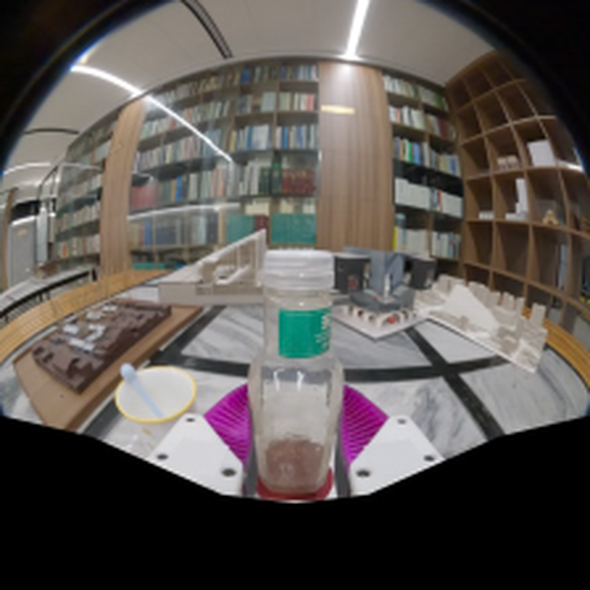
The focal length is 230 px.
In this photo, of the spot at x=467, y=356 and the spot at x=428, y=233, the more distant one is the spot at x=428, y=233.
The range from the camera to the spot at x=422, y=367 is 41cm.
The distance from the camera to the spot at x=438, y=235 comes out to 207cm.
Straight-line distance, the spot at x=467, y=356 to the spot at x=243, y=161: 237cm.
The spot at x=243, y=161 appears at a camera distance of 201cm.
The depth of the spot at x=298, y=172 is 200cm.
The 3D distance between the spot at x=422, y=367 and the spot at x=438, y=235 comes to 224cm.
